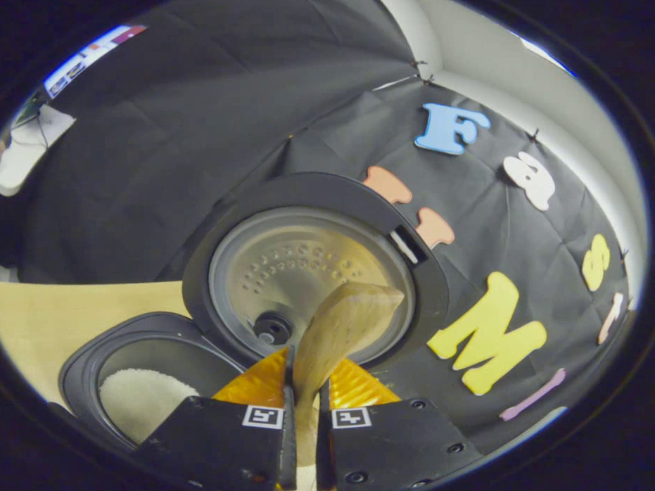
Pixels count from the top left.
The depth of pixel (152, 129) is 450 millimeters.
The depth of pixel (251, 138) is 632 millimeters.
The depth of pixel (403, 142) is 720 millimeters.
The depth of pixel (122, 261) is 592 millimeters.
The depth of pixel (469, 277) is 552 millimeters.
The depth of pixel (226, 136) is 572 millimeters.
